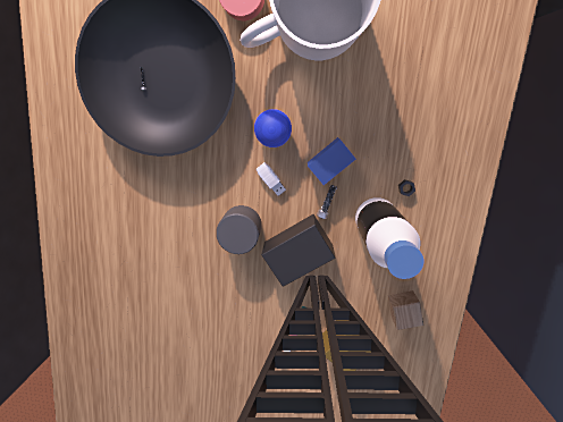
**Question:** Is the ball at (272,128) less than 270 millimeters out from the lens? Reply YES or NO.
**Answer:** NO

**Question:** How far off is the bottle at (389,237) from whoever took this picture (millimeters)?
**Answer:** roughly 344 millimeters

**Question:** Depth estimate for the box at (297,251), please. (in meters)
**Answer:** roughly 0.422 meters

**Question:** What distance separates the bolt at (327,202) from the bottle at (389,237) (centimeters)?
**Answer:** roughly 11.2 centimeters

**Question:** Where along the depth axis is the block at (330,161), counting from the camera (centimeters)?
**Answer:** roughly 41.0 centimeters

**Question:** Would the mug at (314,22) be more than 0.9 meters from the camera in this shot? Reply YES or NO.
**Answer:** NO

